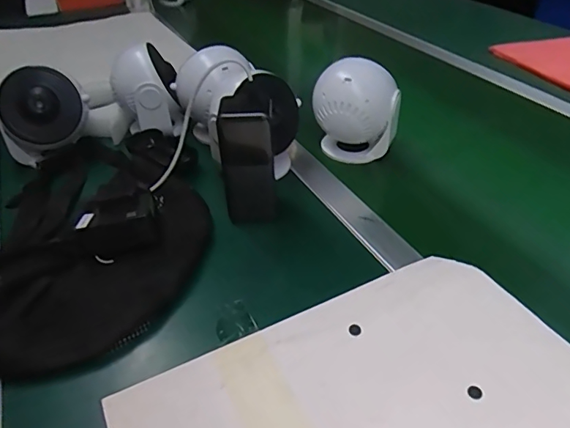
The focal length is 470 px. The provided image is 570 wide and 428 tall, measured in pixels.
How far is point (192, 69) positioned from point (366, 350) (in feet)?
1.447

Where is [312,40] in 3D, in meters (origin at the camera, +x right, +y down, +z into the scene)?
(0.088, -0.563, 1.542)

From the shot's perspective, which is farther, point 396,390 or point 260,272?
point 260,272

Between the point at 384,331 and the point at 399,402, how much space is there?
63mm

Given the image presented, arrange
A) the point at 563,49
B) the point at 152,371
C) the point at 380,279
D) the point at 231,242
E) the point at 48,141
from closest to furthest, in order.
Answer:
the point at 152,371 → the point at 380,279 → the point at 231,242 → the point at 48,141 → the point at 563,49

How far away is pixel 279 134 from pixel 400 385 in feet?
1.046

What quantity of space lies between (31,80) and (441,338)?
0.570m

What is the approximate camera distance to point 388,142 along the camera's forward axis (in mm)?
622

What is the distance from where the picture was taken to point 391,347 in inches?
15.46

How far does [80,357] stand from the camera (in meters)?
0.390

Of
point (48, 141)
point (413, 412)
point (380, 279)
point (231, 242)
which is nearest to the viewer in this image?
point (413, 412)

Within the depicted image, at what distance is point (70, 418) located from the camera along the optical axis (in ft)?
1.163

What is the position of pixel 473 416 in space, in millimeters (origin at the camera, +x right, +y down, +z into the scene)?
(137, 147, 345)

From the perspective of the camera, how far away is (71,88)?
2.014 feet

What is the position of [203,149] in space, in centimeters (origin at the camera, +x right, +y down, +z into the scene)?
(-11.2, -8.8, 65.1)

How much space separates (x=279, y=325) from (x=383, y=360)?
9.3 cm

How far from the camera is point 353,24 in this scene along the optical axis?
1574 millimetres

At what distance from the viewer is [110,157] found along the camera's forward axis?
0.618 meters

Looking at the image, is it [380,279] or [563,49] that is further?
[563,49]

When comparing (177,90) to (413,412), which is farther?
(177,90)

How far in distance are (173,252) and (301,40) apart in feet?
3.966

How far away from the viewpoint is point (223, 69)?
0.612 metres

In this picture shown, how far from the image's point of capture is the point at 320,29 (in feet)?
5.075
